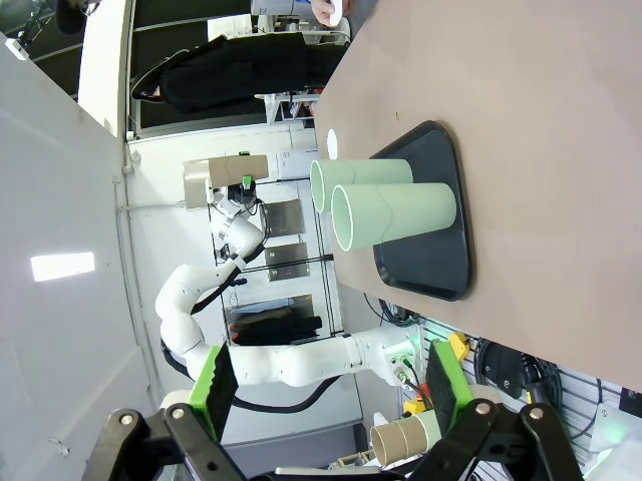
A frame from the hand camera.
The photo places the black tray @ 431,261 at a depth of 0.57 meters.
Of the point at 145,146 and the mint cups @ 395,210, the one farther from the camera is the point at 145,146.
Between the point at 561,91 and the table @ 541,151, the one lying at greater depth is the table @ 541,151.
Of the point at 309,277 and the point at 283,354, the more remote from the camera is the point at 309,277.
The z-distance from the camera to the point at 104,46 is 3.37 meters.
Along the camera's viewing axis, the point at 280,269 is 4.10 meters out.
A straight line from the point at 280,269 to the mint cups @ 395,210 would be 3.71 meters long.
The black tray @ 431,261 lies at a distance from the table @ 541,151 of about 0.28 meters.
